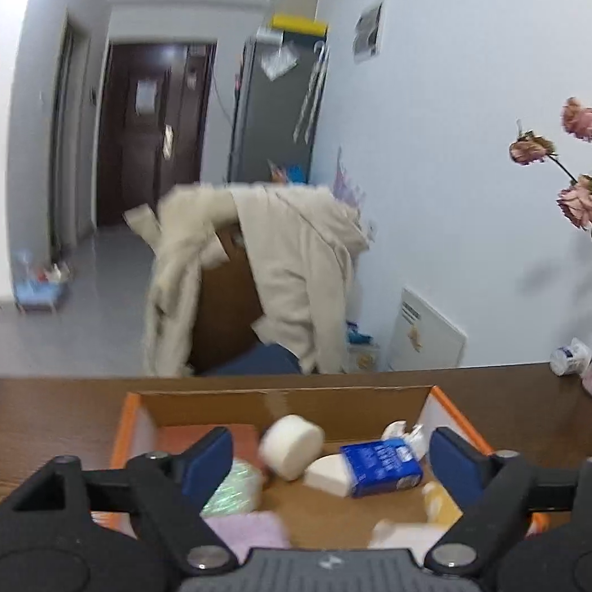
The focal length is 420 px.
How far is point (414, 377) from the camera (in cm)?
63.7
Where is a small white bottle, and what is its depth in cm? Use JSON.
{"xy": [568, 356], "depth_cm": 69.0}
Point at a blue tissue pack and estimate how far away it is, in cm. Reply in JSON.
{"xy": [379, 467], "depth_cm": 39.9}
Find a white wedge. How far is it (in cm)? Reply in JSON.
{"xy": [329, 473], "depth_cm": 39.1}
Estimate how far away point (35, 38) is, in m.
1.635
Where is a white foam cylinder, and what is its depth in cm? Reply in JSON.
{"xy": [292, 450], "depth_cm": 38.0}
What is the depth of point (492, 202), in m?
1.081
